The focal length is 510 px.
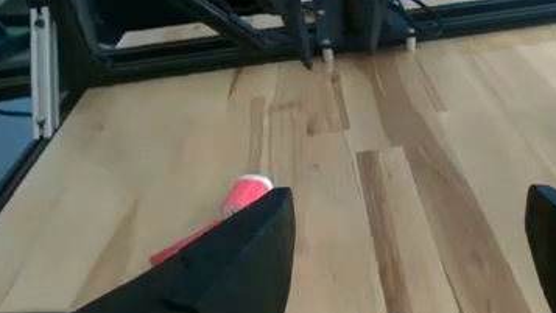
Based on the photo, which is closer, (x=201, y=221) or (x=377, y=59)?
(x=201, y=221)

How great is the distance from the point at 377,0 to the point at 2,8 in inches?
137.99

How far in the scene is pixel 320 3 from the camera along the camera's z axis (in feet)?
2.268

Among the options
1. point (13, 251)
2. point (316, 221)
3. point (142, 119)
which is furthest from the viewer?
point (142, 119)

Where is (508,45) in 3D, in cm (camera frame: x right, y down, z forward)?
(28.8, -13.8, 58.4)

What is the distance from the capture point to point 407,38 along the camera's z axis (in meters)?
0.613

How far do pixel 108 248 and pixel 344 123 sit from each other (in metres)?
0.237

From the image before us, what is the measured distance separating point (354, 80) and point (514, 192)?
252mm

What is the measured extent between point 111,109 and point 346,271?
385 millimetres

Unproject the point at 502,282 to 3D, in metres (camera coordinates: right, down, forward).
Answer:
(0.147, 0.084, 0.316)

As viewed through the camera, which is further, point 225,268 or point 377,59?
point 377,59

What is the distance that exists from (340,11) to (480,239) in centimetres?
40.6

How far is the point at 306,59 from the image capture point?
0.371 meters

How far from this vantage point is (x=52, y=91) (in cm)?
61.3

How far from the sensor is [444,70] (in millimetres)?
562

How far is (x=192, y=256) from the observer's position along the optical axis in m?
0.077

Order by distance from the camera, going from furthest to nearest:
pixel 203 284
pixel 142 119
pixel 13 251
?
1. pixel 142 119
2. pixel 13 251
3. pixel 203 284

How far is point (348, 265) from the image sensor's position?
359 mm

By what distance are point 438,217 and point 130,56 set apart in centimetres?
49.1

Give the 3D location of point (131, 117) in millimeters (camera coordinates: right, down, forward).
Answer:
(-160, -45, 602)

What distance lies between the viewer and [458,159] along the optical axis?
427 millimetres

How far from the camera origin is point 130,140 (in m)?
0.557
